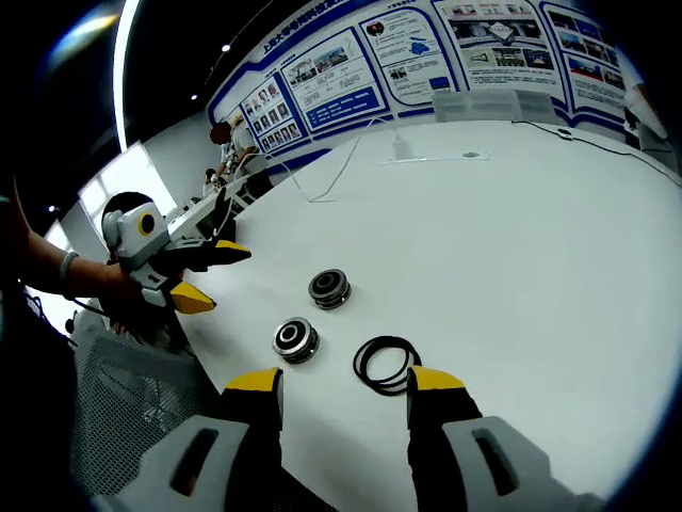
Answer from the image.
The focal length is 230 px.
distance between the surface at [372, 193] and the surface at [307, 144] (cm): 285.6
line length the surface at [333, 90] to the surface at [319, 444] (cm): 277.7
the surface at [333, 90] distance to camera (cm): 197.4
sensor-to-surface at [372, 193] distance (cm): 41.1
